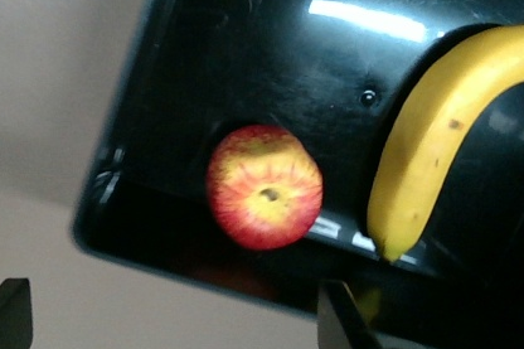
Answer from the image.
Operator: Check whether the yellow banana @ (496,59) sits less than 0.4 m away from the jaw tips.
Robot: yes
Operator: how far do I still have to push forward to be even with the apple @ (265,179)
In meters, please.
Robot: 0.108 m
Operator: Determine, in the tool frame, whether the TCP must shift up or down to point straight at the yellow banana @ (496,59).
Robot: up
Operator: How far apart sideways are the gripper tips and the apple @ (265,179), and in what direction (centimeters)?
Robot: 4.3 cm to the right
